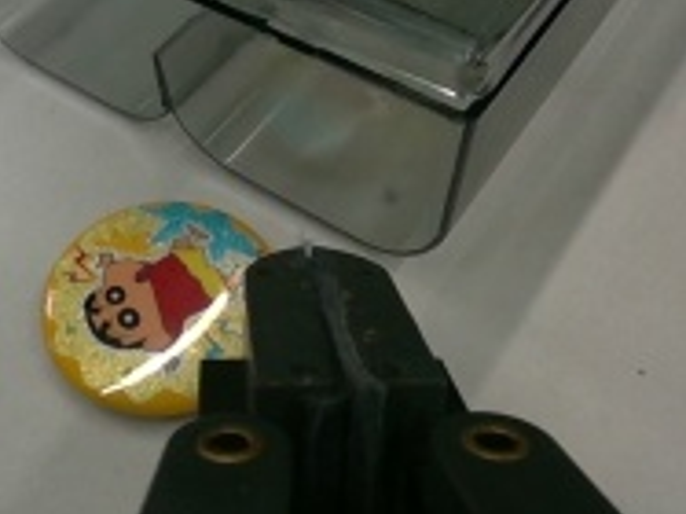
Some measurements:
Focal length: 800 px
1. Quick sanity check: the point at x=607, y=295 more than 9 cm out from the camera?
yes
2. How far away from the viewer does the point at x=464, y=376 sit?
14.0 cm
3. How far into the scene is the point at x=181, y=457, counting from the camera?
6.7 cm
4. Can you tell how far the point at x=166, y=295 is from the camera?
13.9 cm
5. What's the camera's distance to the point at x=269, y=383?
7.7 cm
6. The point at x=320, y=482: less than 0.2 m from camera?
yes
